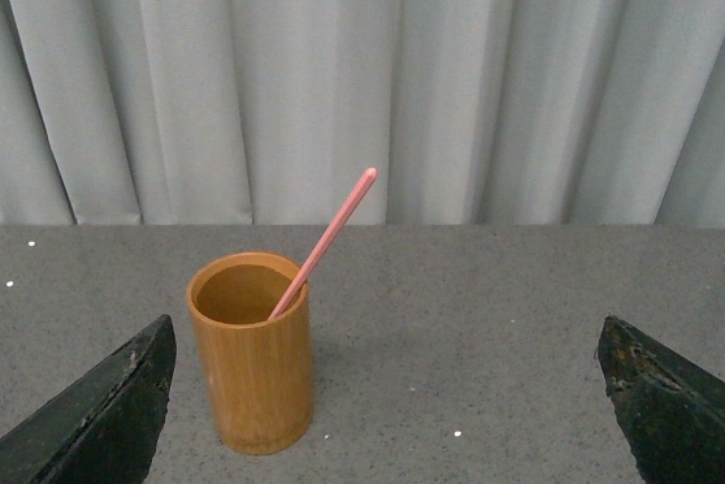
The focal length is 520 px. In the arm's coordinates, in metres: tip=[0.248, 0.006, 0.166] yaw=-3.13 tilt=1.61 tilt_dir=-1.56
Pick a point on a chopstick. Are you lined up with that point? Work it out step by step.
Chopstick: pixel (328, 241)
Spot straight below the gripper: below the image
Offset right in the image ≈ -0.016 m
Offset up in the image ≈ 0.207 m
Image right, in the arm's axes = (cos(yaw), sin(yaw)) = (cos(-3.13), sin(-3.13)) = (-1.000, -0.012)
Image up, in the arm's axes = (-sin(yaw), cos(yaw)) = (0.012, -1.000)
Move = offset right × image right + offset up × image up = -0.016 × (-1.000, -0.012) + 0.207 × (0.012, -1.000) = (0.018, -0.207) m
Goal = tip + move = (0.248, 0.006) + (0.018, -0.207) = (0.266, -0.201) m
Length of the move = √(0.018² + (-0.207)²) = 0.208 m
Lined up (within 0.02 m)? 0.208 ≥ 0.02, so no
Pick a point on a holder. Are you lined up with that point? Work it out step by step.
Holder: pixel (252, 350)
Spot straight below the gripper: below the image
Offset right in the image ≈ -0.064 m
Offset up in the image ≈ 0.169 m
Image right, in the arm's axes = (cos(yaw), sin(yaw)) = (cos(-3.13), sin(-3.13)) = (-1.000, -0.012)
Image up, in the arm's axes = (-sin(yaw), cos(yaw)) = (0.012, -1.000)
Move = offset right × image right + offset up × image up = -0.064 × (-1.000, -0.012) + 0.169 × (0.012, -1.000) = (0.066, -0.168) m
Goal = tip + move = (0.248, 0.006) + (0.066, -0.168) = (0.314, -0.162) m
Length of the move = √(0.066² + (-0.168)²) = 0.180 m
Lined up (within 0.02 m)? 0.180 ≥ 0.02, so no
